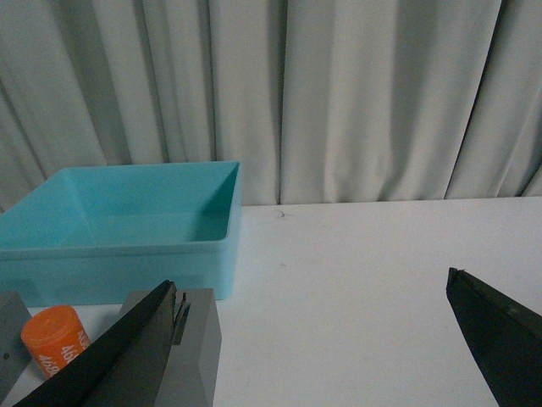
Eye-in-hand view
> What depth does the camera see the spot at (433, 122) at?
55.1 cm
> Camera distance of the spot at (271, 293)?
45.5 cm
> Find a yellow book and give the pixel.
The camera can't see the yellow book from here.
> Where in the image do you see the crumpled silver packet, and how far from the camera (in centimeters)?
There isn't a crumpled silver packet in this view.
